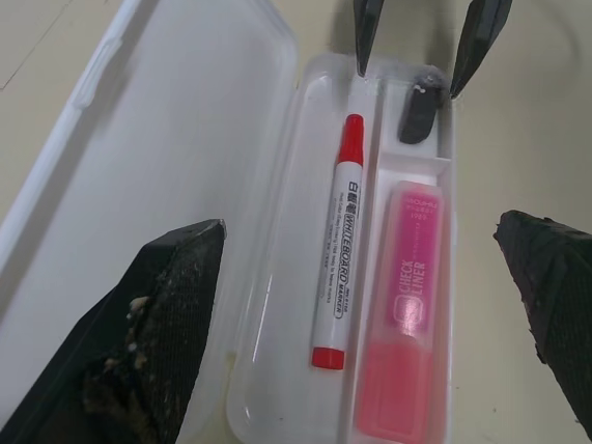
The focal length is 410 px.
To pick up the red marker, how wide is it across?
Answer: 0.014 m
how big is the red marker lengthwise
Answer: 0.127 m
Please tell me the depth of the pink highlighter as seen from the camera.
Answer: 0.167 m
